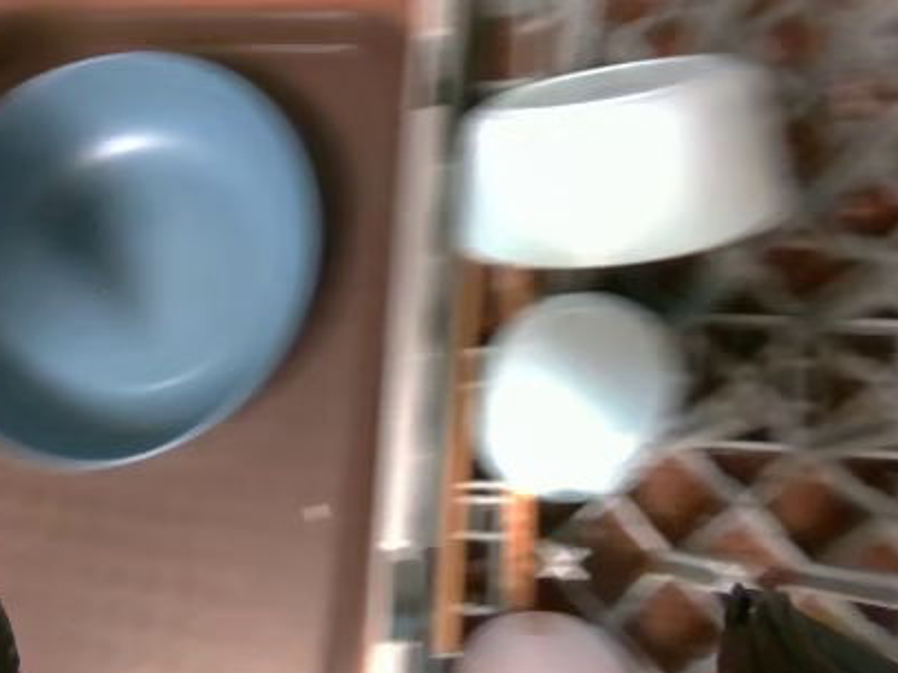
Query: Determine the vertical component, in the gripper camera image, of the cup at [625, 164]'s offset from the gripper's pointing line. (in metres) No need to be exact. Reply in plain English.
Result: Nudge it 0.04m up.
Query: how far do I still have to push forward to be even with the cup at [625, 164]
(in metres) No need to be exact. Reply in plain English.
Result: That'd be 0.16m.
Query: Is the gripper more to the left than the cup at [625, 164] is?
Result: yes
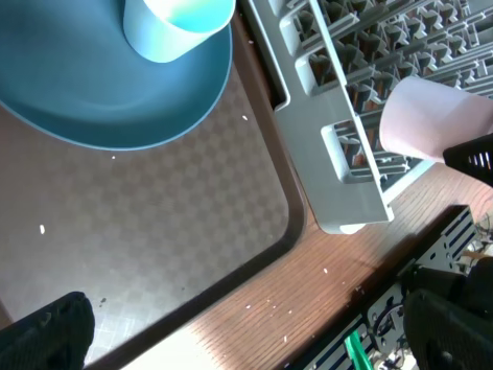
Query: Determine the vertical component, in the gripper camera image, of the large blue round plate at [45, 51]'s offset from the gripper's pointing line. (in metres) No need to be exact. Reply in plain English.
Result: Nudge it 0.05m up.
Query: how far do I still have to push forward to be even with the light-blue plastic cup
(in metres) No need to be exact. Reply in plain English.
Result: That'd be 0.18m.
Query: Is the gripper more to the left than the brown serving tray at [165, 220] is?
Result: no
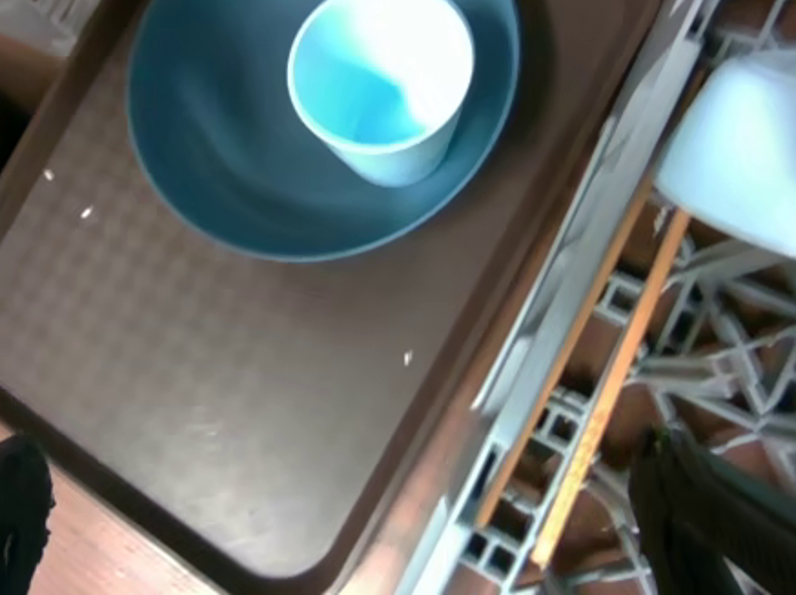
Query: Determine the vertical component, in the gripper camera image, of the light-blue cup's offset from the gripper's pointing line. (in metres) No need to be exact. Reply in plain English.
Result: Nudge it 0.05m up.
Query: how far do I still have to push forward to be even with the light-blue cup
(in metres) No need to be exact. Reply in plain English.
Result: That'd be 0.23m.
Query: Is the gripper more to the left than the large blue round plate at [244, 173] is?
Result: no
